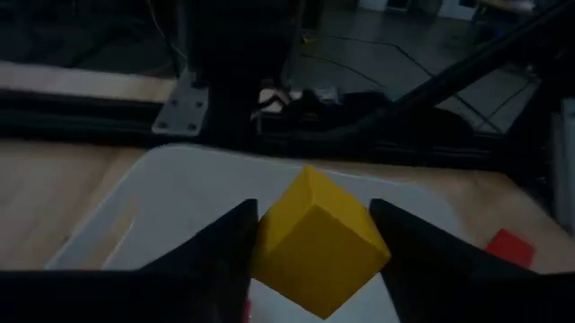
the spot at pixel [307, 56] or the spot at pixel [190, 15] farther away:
the spot at pixel [307, 56]
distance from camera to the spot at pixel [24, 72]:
40.9 centimeters
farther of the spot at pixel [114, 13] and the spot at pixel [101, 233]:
the spot at pixel [114, 13]
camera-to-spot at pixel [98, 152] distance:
30.5 centimeters
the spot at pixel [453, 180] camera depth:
35.2 centimeters
